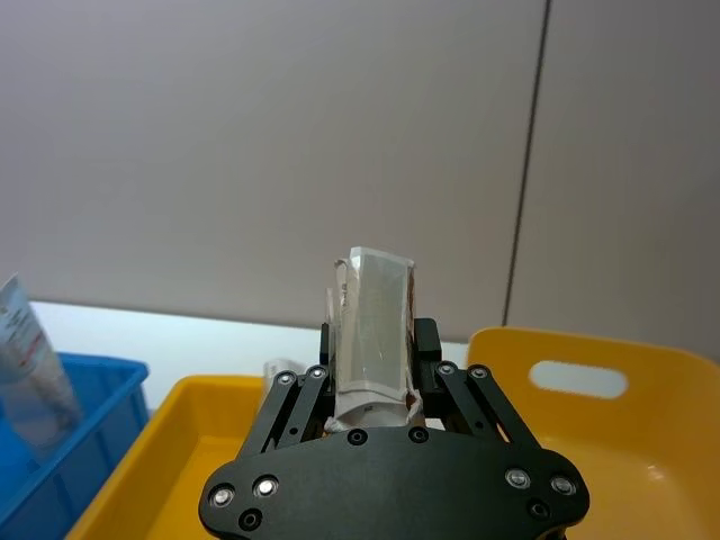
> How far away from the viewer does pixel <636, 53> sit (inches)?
~15.2 in
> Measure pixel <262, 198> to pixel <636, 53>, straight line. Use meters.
~0.406 m
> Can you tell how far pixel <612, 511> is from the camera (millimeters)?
~364 mm
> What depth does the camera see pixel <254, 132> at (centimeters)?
~49.9 cm
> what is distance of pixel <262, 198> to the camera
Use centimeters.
~53.7 cm
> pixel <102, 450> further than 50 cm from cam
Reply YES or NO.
NO
